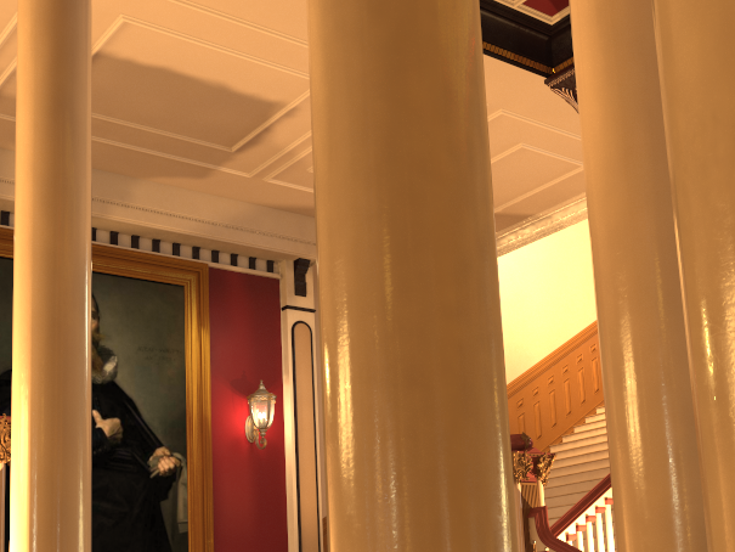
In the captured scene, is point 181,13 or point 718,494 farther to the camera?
point 181,13

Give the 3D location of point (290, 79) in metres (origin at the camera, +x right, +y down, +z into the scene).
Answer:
(-0.64, -1.58, 9.01)

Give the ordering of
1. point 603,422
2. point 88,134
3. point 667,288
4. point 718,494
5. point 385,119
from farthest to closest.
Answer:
point 603,422 > point 88,134 > point 667,288 > point 385,119 > point 718,494

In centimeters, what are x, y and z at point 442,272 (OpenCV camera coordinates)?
(14, 0, 190)

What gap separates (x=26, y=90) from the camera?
521 centimetres

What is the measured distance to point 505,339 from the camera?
14131 millimetres

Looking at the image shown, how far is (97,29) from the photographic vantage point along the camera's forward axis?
817 centimetres

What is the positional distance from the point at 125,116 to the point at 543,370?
7222 millimetres

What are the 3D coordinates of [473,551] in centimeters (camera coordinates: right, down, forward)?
(19, 47, 175)

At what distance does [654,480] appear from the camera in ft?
7.57

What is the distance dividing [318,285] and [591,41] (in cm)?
109

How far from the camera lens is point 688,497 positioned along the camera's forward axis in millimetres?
2262

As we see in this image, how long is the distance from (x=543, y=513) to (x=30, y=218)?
4.69 meters

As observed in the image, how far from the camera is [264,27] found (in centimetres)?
825

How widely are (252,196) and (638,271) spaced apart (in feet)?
29.5

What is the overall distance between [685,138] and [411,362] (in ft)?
2.11

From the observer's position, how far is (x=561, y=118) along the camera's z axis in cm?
995

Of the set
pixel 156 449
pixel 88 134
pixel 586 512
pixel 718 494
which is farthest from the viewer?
pixel 156 449

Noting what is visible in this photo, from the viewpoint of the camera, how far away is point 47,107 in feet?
16.9

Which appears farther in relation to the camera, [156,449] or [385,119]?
[156,449]

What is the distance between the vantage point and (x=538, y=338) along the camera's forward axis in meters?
14.5

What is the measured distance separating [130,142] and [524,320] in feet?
21.4

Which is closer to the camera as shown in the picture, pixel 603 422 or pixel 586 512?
pixel 586 512
